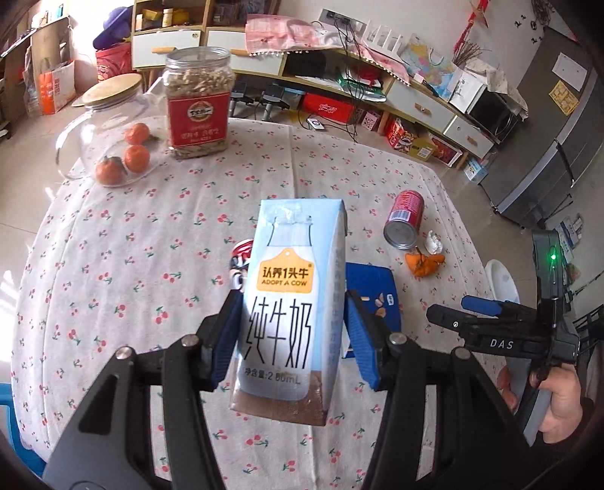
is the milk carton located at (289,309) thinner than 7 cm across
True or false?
true
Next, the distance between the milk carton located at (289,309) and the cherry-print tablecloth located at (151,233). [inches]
7.9 in
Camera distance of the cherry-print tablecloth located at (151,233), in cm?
22.5 cm
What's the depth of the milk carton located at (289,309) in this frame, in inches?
4.0 in
